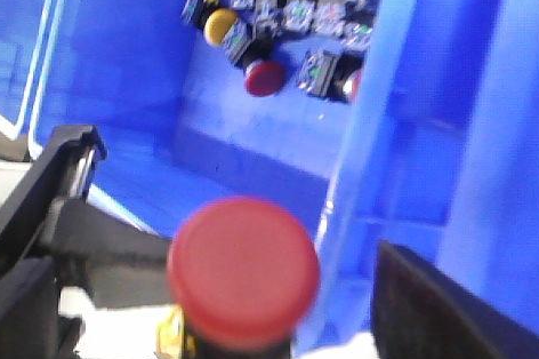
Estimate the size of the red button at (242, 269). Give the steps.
True size ≈ 3.6 cm
Edge pixels: (208, 206), (281, 340)
Size in the image = √((281 - 208)² + (340 - 206)²) = 153 px
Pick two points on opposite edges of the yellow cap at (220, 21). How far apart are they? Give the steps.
True size ≈ 3.6 cm
Edge pixels: (207, 41), (229, 9)
Size in the image = √((229 - 207)² + (41 - 9)²) = 39 px
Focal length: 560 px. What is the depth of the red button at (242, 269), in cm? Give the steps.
Distance = focal length · true size / size in the image = 560 · 3.6 / 153 = 13.2 cm
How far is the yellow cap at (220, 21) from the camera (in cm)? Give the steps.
Distance = focal length · true size / size in the image = 560 · 3.6 / 39 = 51.7 cm
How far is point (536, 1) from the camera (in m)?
0.158
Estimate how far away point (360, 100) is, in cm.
19.9
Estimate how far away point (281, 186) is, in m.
0.459
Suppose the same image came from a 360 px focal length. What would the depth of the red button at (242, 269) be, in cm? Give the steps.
Distance = focal length · true size / size in the image = 360 · 3.6 / 153 = 8.5 cm
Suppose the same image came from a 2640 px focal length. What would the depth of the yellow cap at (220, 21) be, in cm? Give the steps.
Distance = focal length · true size / size in the image = 2640 · 3.6 / 39 = 243.7 cm
